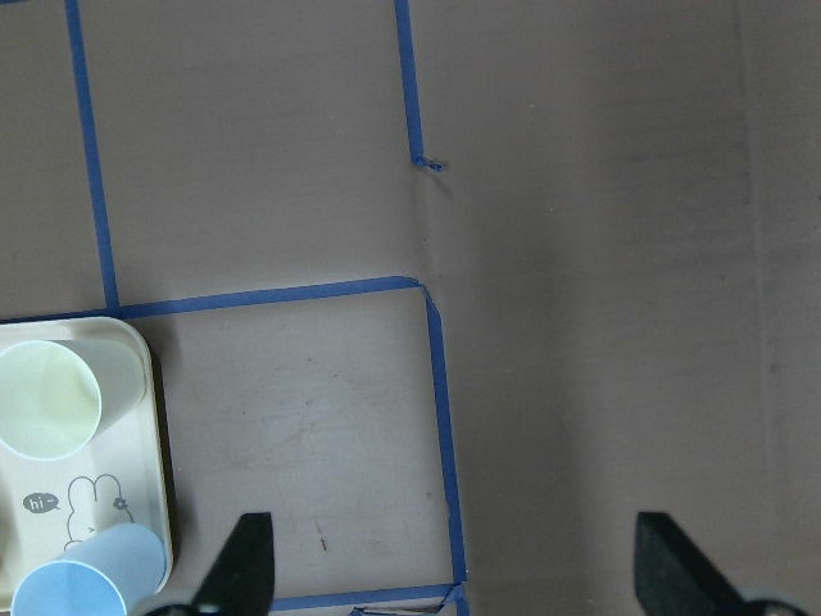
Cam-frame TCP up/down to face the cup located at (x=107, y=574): down
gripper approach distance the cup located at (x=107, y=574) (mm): 207
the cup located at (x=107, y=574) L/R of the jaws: left
